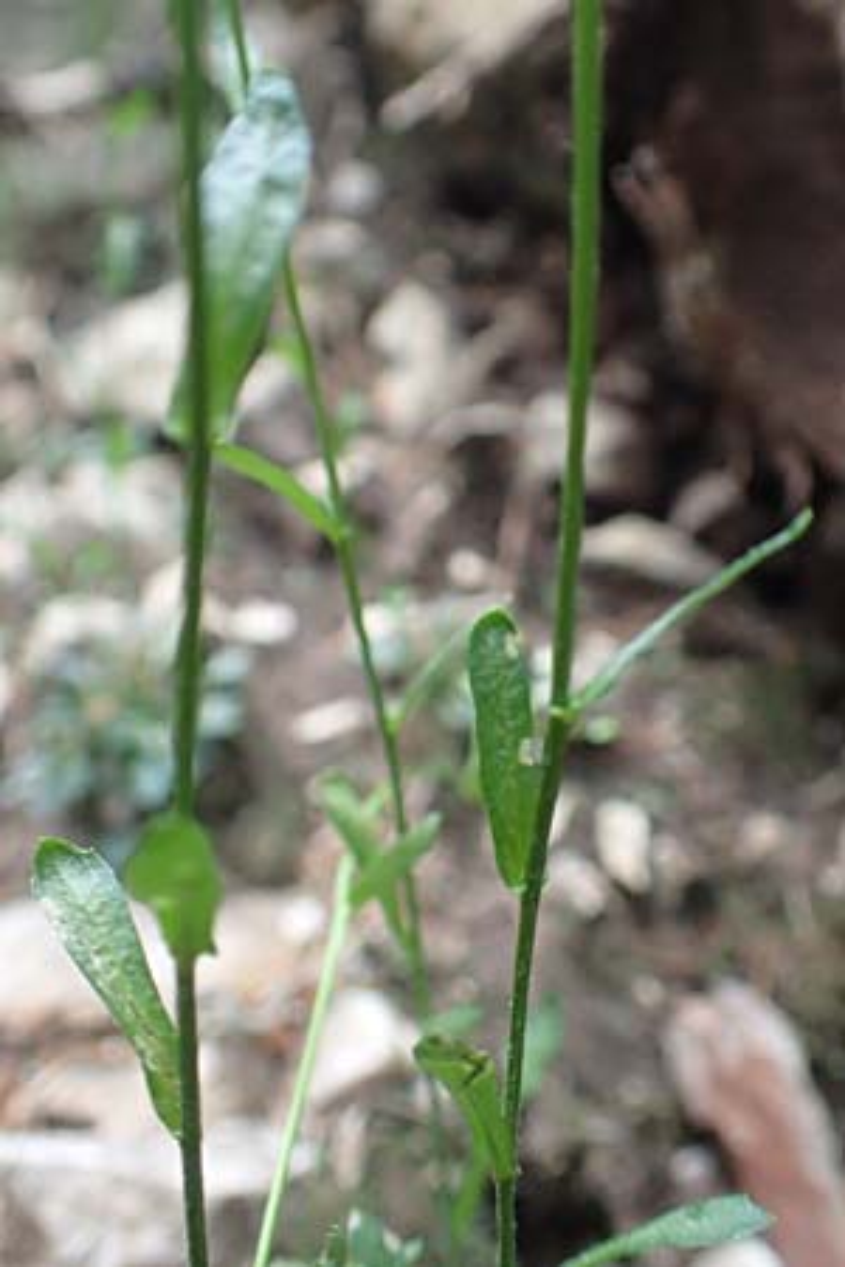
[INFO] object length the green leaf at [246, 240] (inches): 1.4
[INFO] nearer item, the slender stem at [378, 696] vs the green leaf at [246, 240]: green leaf
